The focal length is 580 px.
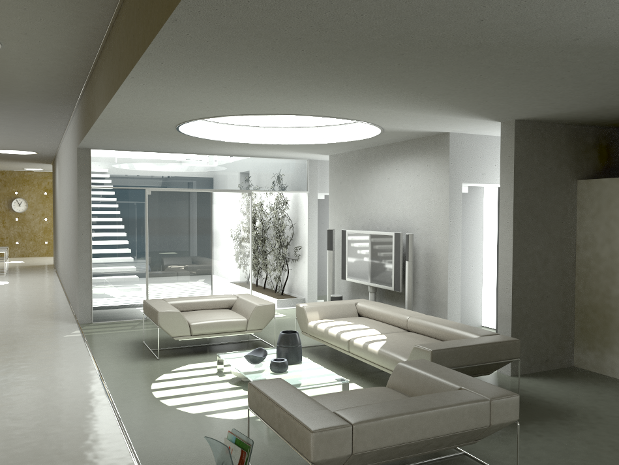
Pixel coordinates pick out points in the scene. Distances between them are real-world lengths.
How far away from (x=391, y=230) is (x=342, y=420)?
16.8ft

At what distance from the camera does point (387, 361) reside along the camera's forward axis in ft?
17.7

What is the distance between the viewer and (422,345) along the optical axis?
5.00 metres

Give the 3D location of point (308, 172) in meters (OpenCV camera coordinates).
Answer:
(-0.01, -1.09, 10.56)

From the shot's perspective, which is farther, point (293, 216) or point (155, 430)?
point (293, 216)

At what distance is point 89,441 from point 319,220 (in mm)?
7021

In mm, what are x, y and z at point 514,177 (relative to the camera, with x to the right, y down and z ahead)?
(2152, -577, 6040)

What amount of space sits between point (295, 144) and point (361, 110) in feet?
9.45

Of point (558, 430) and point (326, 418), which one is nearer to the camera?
point (326, 418)

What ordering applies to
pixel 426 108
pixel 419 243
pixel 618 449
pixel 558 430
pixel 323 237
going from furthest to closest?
1. pixel 323 237
2. pixel 419 243
3. pixel 426 108
4. pixel 558 430
5. pixel 618 449

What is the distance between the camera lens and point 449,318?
7.04 meters

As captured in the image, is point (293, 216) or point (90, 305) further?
point (293, 216)

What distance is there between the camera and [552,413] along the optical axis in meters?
4.98

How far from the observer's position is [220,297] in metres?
7.85

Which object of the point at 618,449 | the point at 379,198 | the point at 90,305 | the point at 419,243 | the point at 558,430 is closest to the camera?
the point at 618,449

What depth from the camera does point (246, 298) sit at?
304 inches

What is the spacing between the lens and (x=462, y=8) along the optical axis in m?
2.78

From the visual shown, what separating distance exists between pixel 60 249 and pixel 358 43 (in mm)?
12641

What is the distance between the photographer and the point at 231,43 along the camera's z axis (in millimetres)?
3371

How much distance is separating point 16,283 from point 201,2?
13.2m

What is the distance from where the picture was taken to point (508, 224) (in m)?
6.11

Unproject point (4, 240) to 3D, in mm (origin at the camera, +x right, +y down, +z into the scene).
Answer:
(-11475, 283, 21857)

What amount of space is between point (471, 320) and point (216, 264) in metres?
4.42
